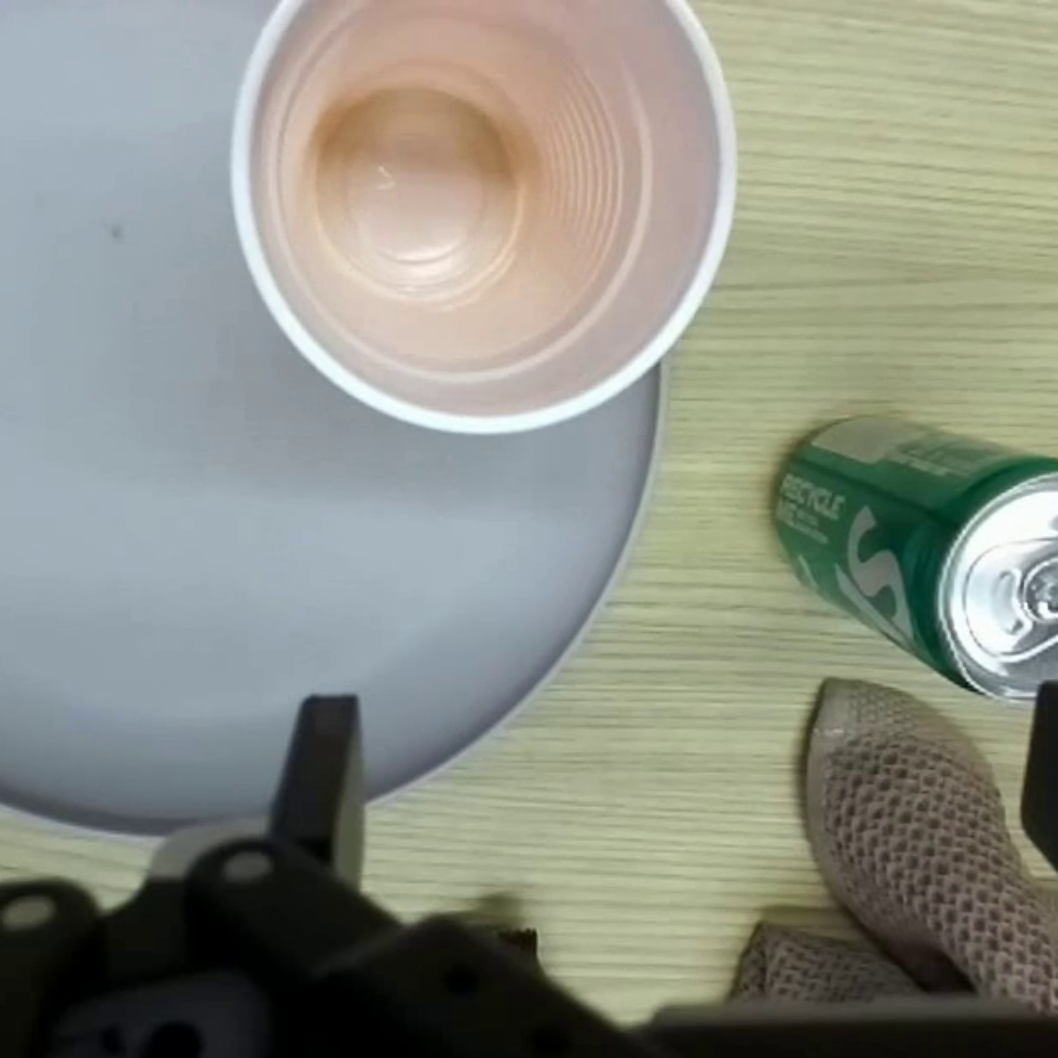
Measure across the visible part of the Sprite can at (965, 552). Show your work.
Actual span ≈ 5.3 cm
Opposite edges: (936, 670), (992, 446)
Span in the image = √((992 - 936)² + (670 - 446)²) = 231 px
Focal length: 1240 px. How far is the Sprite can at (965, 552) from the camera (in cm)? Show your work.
Depth = focal length × actual span / span in the image = 1240 × 5.3 / 231 = 28.5 cm
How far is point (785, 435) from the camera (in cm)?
36.9
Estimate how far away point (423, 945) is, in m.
0.093
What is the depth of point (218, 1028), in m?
0.104
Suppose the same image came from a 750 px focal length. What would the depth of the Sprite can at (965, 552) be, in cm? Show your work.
Depth = focal length × actual span / span in the image = 750 × 5.3 / 231 = 17.2 cm
